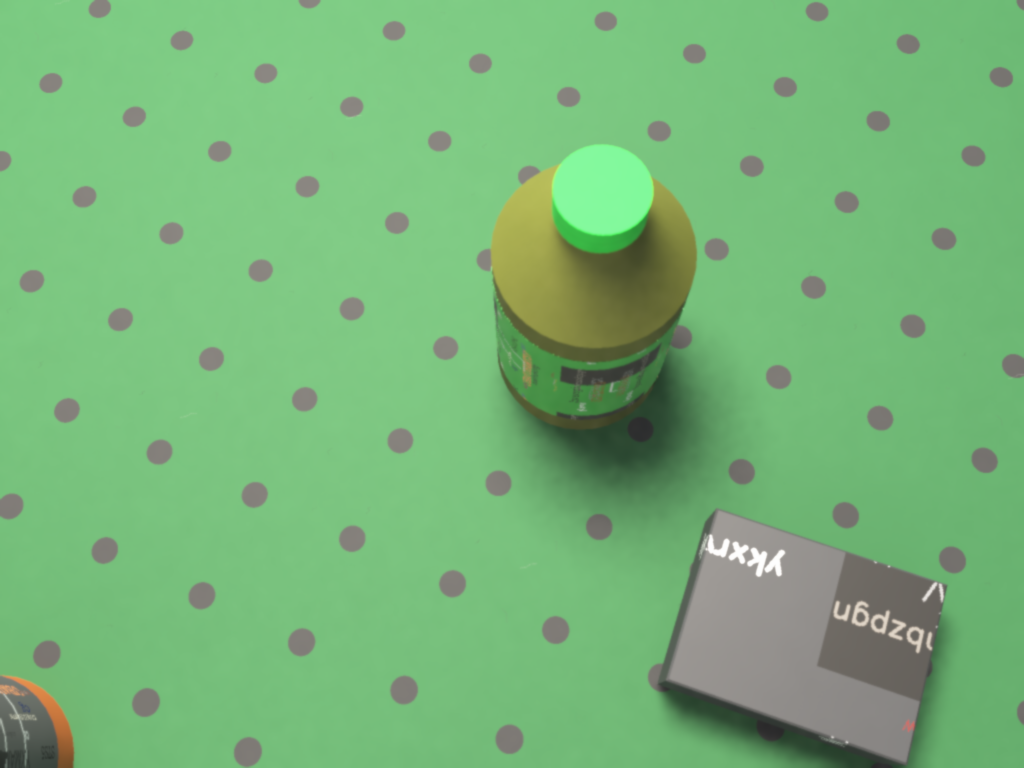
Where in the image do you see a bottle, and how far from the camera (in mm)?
(589, 287), 348 mm

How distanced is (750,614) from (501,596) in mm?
97

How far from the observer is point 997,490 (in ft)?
1.46

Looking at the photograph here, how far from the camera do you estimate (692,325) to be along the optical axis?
47.0 cm

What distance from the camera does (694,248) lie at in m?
0.37

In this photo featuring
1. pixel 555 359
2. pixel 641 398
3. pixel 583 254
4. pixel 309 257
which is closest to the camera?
pixel 583 254

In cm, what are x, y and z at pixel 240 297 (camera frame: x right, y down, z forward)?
(-11.8, -3.7, 47.6)

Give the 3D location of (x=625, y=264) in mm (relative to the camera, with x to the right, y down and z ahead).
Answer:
(36, -38, 345)

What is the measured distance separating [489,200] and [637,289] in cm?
15.5

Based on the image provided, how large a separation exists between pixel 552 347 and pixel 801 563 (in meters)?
0.13

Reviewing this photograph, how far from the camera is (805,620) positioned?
15.83 inches

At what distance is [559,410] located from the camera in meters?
0.43

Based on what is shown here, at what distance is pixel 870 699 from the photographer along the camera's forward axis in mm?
393

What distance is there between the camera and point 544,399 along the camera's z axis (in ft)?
1.40

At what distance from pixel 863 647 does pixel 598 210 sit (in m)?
0.19

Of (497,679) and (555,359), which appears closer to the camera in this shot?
(555,359)

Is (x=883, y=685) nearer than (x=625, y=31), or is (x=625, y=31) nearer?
(x=883, y=685)

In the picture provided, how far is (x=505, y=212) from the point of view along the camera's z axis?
373mm
